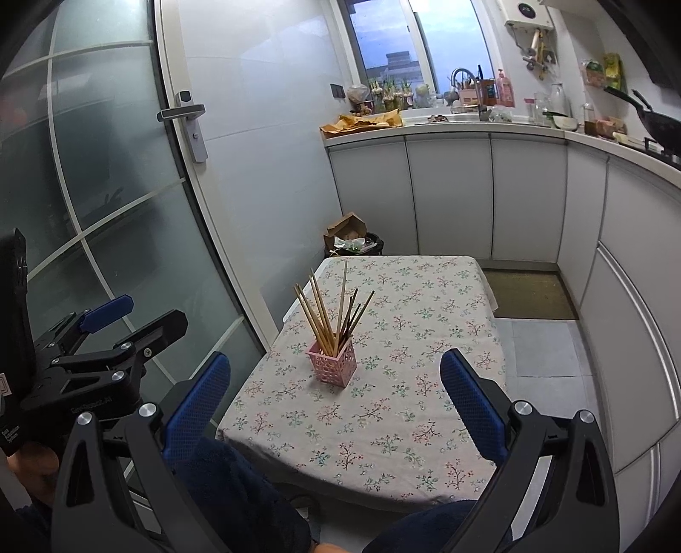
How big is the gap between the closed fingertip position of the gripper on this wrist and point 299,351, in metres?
0.578

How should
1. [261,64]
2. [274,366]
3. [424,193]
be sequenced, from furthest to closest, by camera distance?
[424,193], [261,64], [274,366]

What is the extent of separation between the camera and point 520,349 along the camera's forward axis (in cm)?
82.6

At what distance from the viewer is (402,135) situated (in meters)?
1.055

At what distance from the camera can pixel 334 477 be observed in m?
0.376

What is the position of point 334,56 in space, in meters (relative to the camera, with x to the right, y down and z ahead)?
(-0.007, -1.490, 1.253)

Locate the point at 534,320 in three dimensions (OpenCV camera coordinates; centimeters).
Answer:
(88.3, 17.2, 90.6)

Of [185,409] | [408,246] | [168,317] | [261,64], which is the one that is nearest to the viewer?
[185,409]

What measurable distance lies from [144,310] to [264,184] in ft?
2.055

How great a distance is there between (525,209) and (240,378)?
4.485 ft

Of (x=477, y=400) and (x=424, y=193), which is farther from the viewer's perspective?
(x=424, y=193)

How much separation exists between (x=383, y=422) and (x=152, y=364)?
1.547 ft

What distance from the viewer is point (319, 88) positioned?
3.704 feet

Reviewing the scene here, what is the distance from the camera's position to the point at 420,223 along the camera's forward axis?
1277 millimetres

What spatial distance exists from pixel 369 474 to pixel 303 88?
4.715ft

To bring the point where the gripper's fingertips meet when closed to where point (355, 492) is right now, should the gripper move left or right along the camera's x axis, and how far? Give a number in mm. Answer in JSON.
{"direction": "right", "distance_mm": 34}

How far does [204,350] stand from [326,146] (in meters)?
1.120

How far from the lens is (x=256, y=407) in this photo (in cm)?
53.7

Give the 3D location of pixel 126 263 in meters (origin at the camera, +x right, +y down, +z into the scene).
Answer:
(-0.373, -0.032, 0.359)

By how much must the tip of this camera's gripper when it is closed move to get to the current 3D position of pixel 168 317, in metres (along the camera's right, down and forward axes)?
(-0.104, -0.014, 0.008)

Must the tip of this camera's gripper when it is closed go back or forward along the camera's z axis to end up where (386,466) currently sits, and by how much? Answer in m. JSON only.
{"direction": "forward", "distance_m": 0.246}

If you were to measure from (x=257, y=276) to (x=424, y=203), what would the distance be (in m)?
0.865

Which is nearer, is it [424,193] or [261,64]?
[261,64]

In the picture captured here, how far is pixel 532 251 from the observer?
1.083 m

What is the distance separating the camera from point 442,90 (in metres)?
1.310

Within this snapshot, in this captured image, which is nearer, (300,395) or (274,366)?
(300,395)

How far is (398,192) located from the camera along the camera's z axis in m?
1.231
